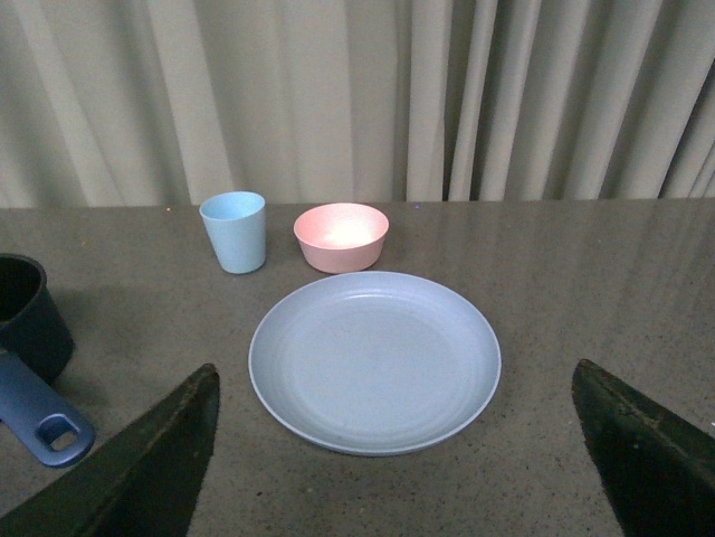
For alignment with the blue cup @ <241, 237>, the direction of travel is left.
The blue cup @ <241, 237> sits 52.2 cm from the camera.
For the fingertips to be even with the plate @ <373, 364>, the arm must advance 24.3 cm.
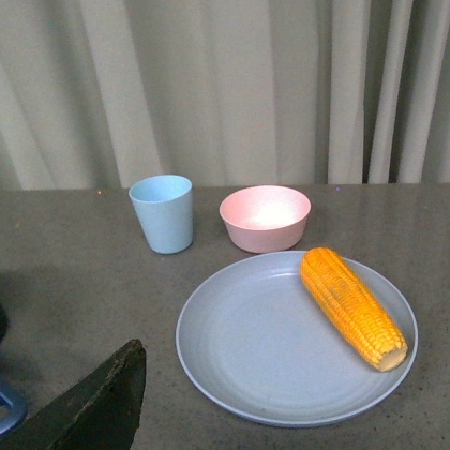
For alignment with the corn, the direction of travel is right.
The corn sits 41.2 cm from the camera.
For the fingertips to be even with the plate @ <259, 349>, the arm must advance 23.1 cm.
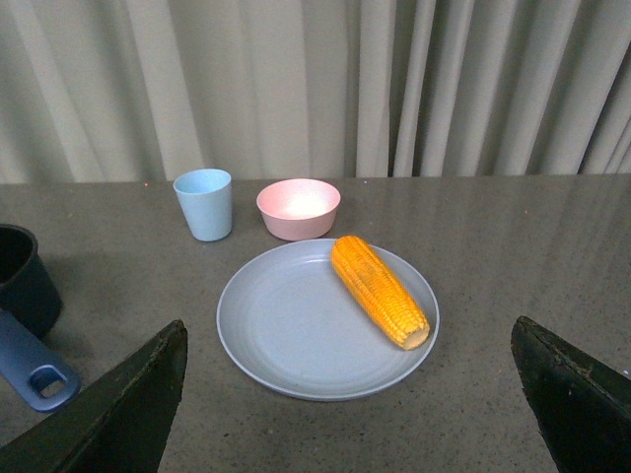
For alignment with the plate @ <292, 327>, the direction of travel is left.
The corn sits 40.5 cm from the camera.
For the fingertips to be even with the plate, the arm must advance 23.3 cm.
